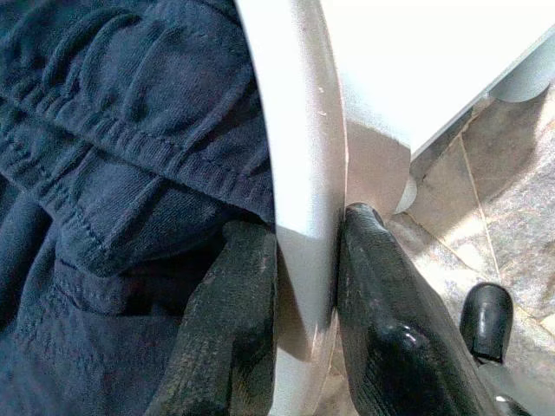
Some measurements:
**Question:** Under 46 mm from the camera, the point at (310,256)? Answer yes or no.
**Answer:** No

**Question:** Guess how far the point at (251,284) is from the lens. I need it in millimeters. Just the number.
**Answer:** 68

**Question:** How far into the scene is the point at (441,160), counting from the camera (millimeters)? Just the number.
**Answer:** 592

